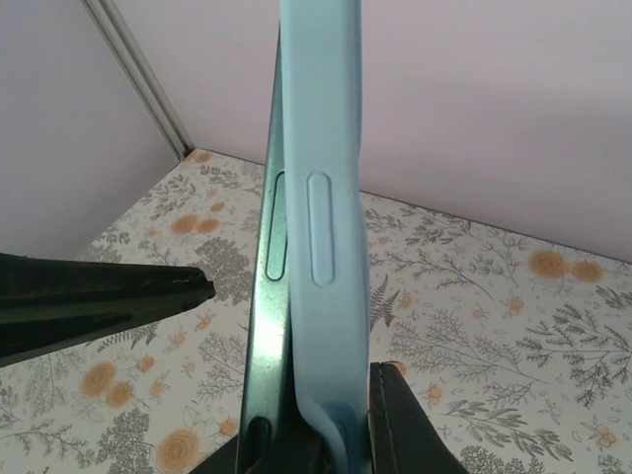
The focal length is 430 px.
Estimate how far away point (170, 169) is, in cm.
78.7
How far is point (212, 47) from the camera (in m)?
0.56
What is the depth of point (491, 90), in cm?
40.3
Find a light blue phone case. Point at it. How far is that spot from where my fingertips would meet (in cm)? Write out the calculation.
Where the fingertips would meet: at (357, 391), depth ≈ 9.5 cm
Light blue phone case: at (319, 24), depth ≈ 6.4 cm
Ahead = object depth − fingertip depth = 6.4 − 9.5 = -3.1 cm
Right of the fingertips ≈ -0.6 cm
Down from the fingertips ≈ -6.7 cm
Straight-line distance = √(ahead² + right² + down²) = √((-3.1)² + (-0.6)² + (-6.7)²) = 7.4 cm
